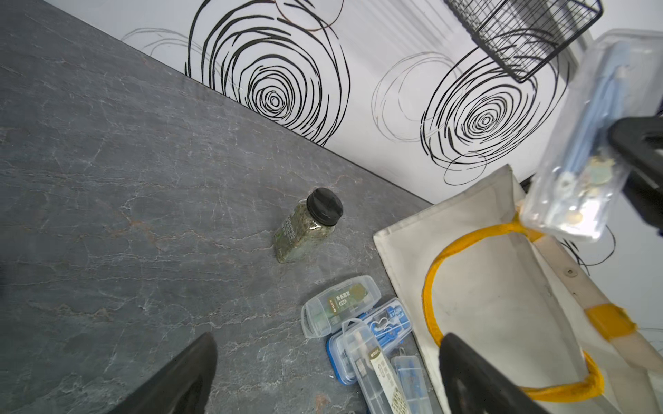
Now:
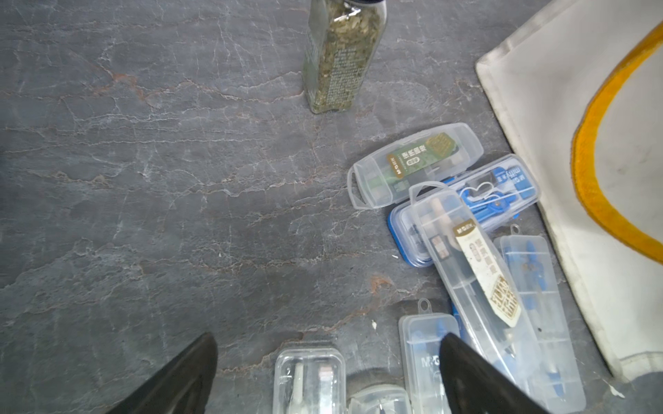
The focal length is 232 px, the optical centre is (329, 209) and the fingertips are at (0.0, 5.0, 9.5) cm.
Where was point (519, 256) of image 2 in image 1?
[405, 372]
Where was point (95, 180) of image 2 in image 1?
[97, 313]
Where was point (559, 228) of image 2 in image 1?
[425, 349]
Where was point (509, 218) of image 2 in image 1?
[398, 343]
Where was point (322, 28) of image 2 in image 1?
[300, 226]
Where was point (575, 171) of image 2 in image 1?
[425, 314]
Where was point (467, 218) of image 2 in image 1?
[375, 345]
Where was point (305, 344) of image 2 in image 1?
out of view
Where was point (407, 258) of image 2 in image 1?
[340, 377]
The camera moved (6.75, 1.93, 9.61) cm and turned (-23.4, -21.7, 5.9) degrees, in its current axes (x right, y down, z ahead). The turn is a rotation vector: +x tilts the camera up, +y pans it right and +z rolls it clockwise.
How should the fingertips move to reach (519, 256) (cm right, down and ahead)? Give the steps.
Match in image 1: (405, 372)
Lens distortion: small, but non-square pixels can throw off triangulation
Estimated depth ~ 20.1 cm
Right of the camera ~ 16.5 cm
Down from the camera ~ 3.9 cm
From the fingertips = (right, down, depth) - fingertips = (16.5, 3.9, 20.1) - (0.0, 5.0, 9.5) = (16.5, -1.1, 10.6) cm
Is that point where the fingertips would close? no
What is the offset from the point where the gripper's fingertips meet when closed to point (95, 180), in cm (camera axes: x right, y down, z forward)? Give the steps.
Match in image 1: (97, 313)
Lens distortion: small
Without the rotation = (97, 313) rotated by (23.4, 21.7, -5.9) degrees = (244, 213)
Parallax in x = 244 - 95 = 149 px
Pixels from centre = 244 - 329 = -85 px
Depth = (focal length * move right - pixels from centre * move ahead) / parallax = (232 * 6.75 - (-85) * 9.61) / 149 = (1566 - (-816.85)) / 149 = 2382.85 / 149 = 16.0 cm
Right of the camera = (x - centre x) * depth / focal length = (95 - 329) * 16.0 / 232 = -16.1 cm
Down from the camera = (y - centre y) * depth / focal length = (180 - 209) * 16.0 / 232 = -2.0 cm
From the fingertips = (right, down, depth) - fingertips = (-16.1, -2.0, 16.0) - (0.0, 5.0, 9.5) = (-16.1, -7.0, 6.5) cm
Is that point where the fingertips would close? no
